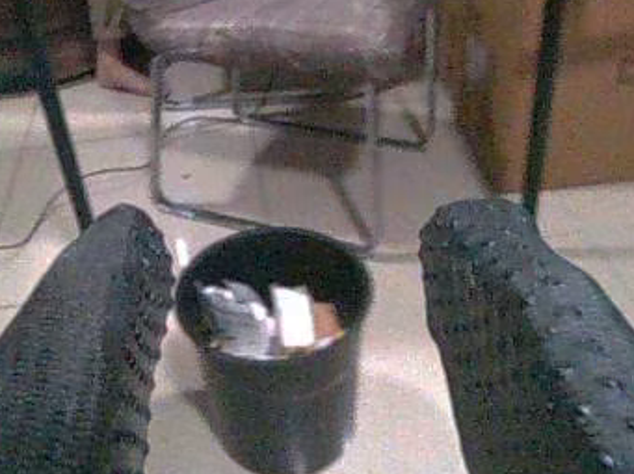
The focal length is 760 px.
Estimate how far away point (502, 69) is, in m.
1.274
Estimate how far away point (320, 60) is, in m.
1.110
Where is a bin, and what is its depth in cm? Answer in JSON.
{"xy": [281, 413], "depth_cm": 89.0}
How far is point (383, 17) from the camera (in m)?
1.126
